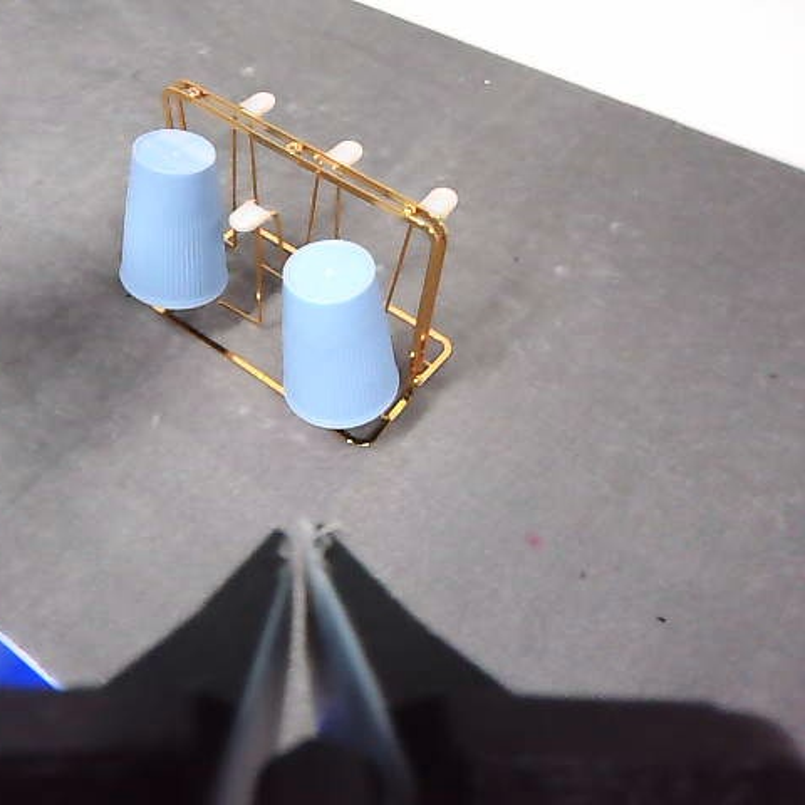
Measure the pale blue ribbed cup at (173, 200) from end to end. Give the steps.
True size ≈ 11.7 cm
Opposite edges: (173, 129), (173, 307)
Size in pixels = 307 − 129 = 178 px
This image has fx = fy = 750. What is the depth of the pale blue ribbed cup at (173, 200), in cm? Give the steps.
Depth = focal length × true size / size in pixels = 750 × 11.7 / 178 = 49.3 cm
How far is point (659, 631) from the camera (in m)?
0.477
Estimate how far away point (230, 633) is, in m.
0.091
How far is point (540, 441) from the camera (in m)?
0.554
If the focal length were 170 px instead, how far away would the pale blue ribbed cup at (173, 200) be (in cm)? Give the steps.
Depth = focal length × true size / size in pixels = 170 × 11.7 / 178 = 11.2 cm
